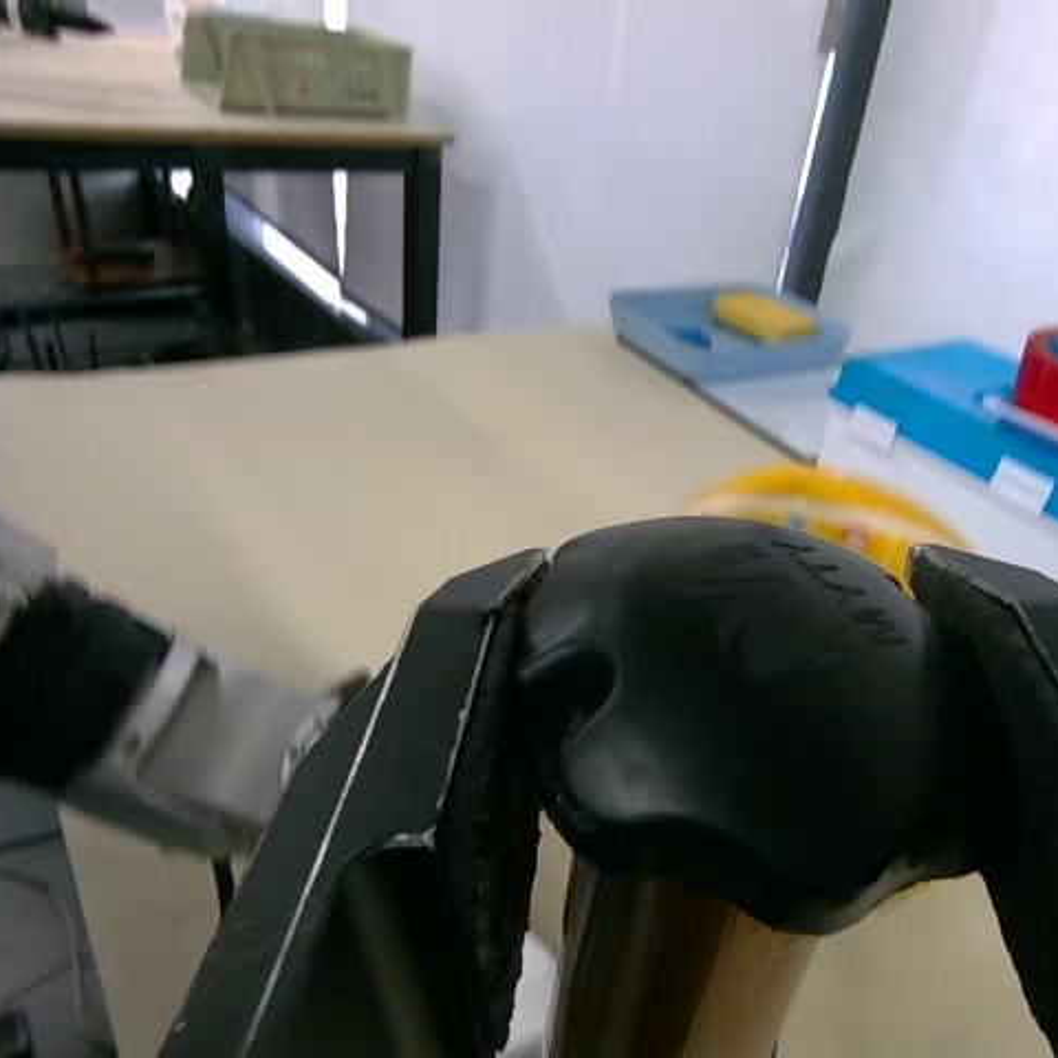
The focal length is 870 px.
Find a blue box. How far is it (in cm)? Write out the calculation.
Location: (671, 325)
Edge pixels: (619, 339), (844, 324)
Size in the image = sqrt((844 - 619)^2 + (339 - 324)^2) = 225 px
Real size: about 23.5 cm
Depth = focal length * real size / size in the image = 870 * 23.5 / 225 = 90.9 cm
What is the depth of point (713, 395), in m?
0.766
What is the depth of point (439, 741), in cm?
6.3
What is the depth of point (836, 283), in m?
1.024
